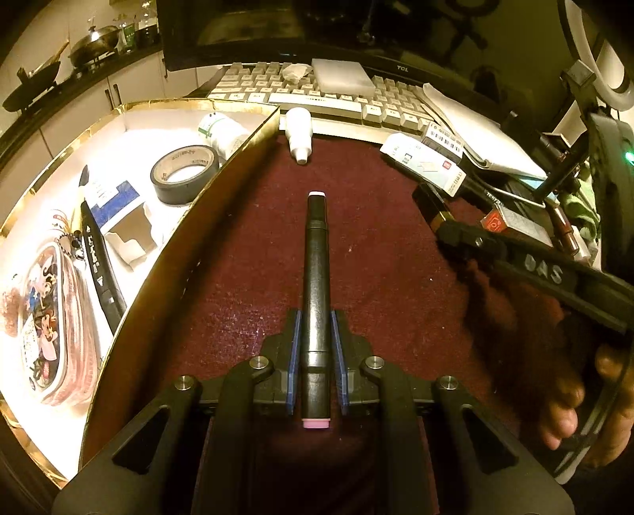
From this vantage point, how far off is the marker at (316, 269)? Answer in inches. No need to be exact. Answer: 5 in
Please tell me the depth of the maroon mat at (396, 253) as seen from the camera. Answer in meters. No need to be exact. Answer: 0.16 m
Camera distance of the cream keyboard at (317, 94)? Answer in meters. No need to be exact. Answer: 0.24 m
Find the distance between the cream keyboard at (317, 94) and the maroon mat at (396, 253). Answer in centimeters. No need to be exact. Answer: 21 cm
